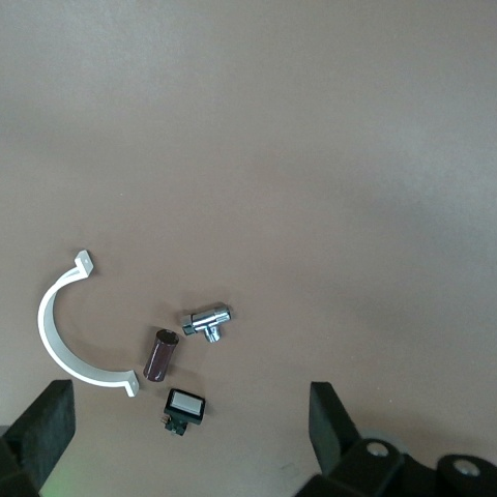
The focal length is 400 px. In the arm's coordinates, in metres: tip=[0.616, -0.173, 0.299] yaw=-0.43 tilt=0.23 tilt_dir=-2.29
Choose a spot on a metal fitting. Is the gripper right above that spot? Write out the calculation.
Metal fitting: at (205, 321)
Where the gripper would land: (225, 224)
Offset right in the image ≈ -0.024 m
Offset up in the image ≈ -0.115 m
Image right, in the arm's axes = (cos(yaw), sin(yaw)) = (cos(-0.43), sin(-0.43)) = (0.909, -0.417)
Image up, in the arm's axes = (-sin(yaw), cos(yaw)) = (0.417, 0.909)
Move = offset right * image right + offset up * image up = -0.024 * (0.909, -0.417) + (-0.115) * (0.417, 0.909) = (-0.070, -0.095) m
Target = tip + move = (0.616, -0.173) + (-0.070, -0.095) = (0.546, -0.268) m
Distance to move = sqrt((-0.070)^2 + (-0.095)^2) = 0.118 m
Lined up (within 0.02 m)? 0.118 >= 0.02, so no
